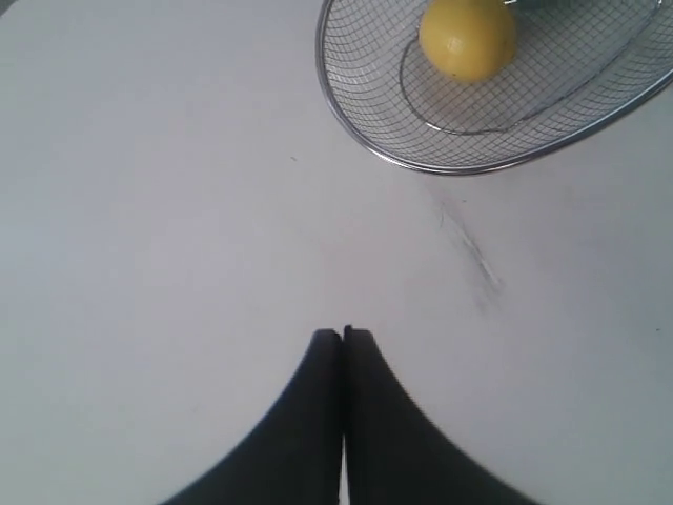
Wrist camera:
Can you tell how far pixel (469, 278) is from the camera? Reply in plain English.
The z-distance from the camera to pixel (469, 278) is 360 millimeters.

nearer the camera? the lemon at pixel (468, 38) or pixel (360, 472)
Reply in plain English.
Comparing the lemon at pixel (468, 38) and pixel (360, 472), the smaller distance from the camera belongs to pixel (360, 472).

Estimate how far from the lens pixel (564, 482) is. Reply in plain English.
The camera depth at pixel (564, 482) is 315 millimeters.

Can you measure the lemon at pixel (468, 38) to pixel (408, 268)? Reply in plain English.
The distance separating the lemon at pixel (468, 38) and pixel (408, 268) is roughly 160 millimeters.

